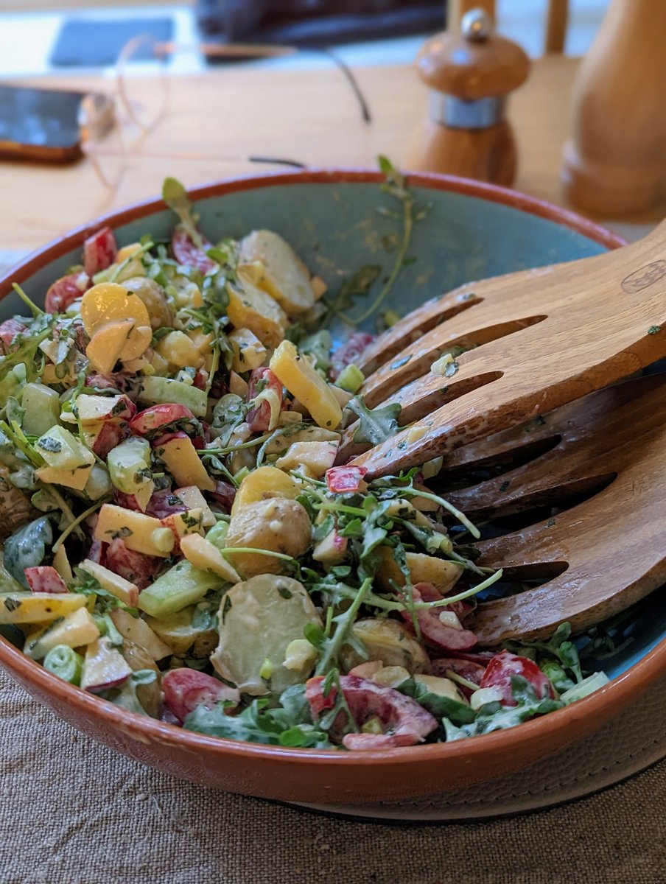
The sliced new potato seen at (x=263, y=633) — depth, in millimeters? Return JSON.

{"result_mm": 411}

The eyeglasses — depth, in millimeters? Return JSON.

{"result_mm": 720}

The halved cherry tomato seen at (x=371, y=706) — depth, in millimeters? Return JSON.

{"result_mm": 395}

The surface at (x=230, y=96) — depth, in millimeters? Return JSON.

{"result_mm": 727}

